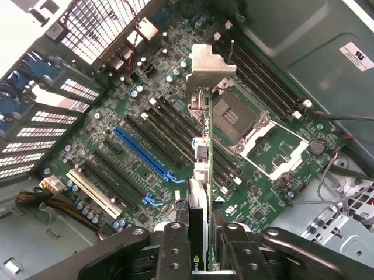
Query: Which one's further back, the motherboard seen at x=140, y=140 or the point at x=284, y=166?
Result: The motherboard seen at x=140, y=140
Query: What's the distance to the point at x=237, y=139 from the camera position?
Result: 30.7 centimetres
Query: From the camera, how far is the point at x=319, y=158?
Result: 31.5 centimetres
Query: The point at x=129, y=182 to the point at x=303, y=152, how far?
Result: 23.9 centimetres
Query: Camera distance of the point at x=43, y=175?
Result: 30.6 centimetres
